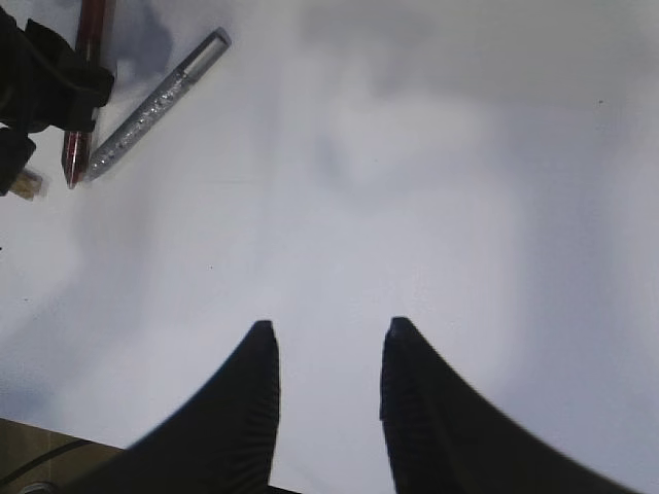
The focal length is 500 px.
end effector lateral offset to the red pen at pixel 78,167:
15.8cm to the left.
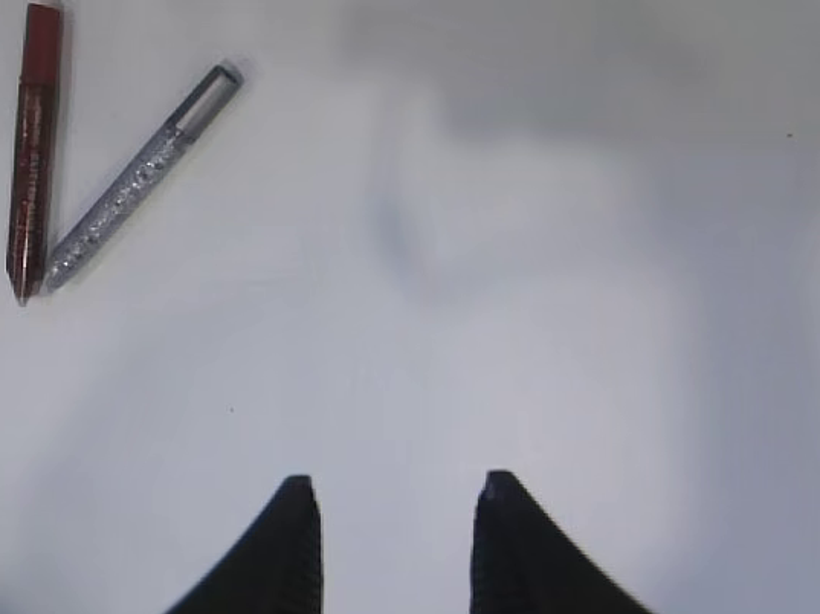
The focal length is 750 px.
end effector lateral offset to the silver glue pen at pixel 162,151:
9.2cm to the left.
